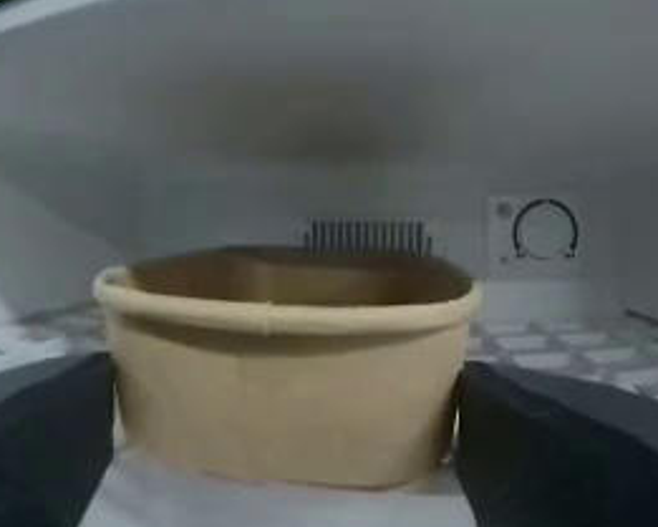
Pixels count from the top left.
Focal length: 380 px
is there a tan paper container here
yes
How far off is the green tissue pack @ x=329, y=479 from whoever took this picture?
I don't see a green tissue pack.
